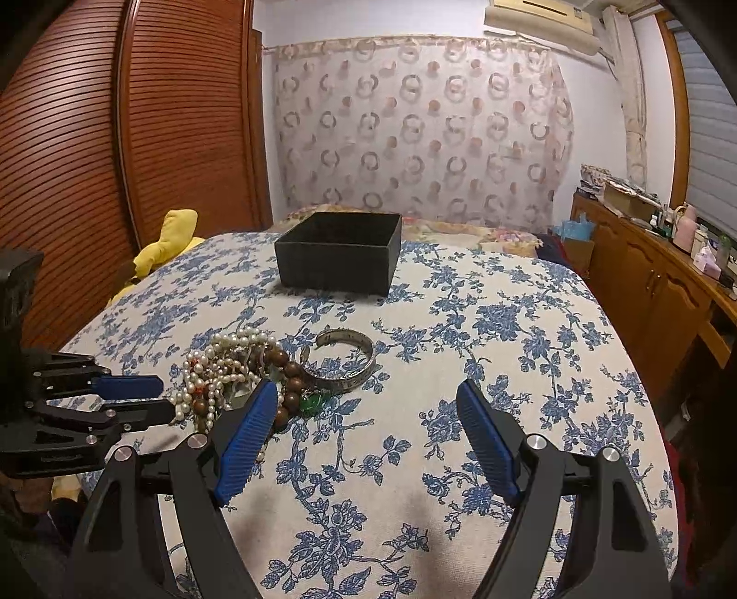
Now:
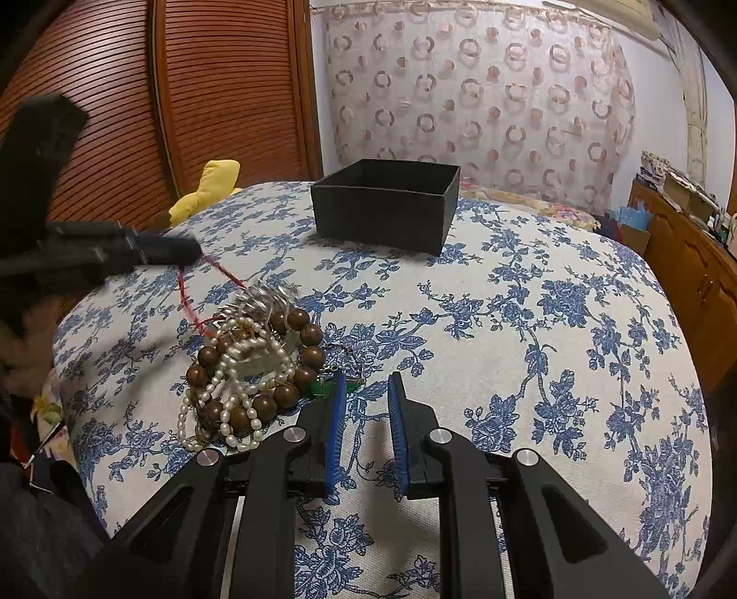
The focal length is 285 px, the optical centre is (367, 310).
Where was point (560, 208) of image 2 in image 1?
[502, 232]
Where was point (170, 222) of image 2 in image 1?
[135, 271]
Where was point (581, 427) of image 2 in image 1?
[517, 416]
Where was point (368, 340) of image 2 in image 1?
[336, 370]
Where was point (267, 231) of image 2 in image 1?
[236, 282]
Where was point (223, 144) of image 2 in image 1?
[179, 191]
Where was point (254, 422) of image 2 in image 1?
hidden
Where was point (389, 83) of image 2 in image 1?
[335, 123]
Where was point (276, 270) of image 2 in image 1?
[250, 319]
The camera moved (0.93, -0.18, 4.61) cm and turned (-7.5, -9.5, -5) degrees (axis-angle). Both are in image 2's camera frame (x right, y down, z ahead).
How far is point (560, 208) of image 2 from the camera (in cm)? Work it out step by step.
Match in image 1: (502, 232)
Lens distortion: too large to triangulate
Depth by eye ~ 106.0 cm
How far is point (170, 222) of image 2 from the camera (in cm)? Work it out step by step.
Match in image 1: (135, 271)
Lens distortion: too large to triangulate
Depth by eye ~ 52.6 cm
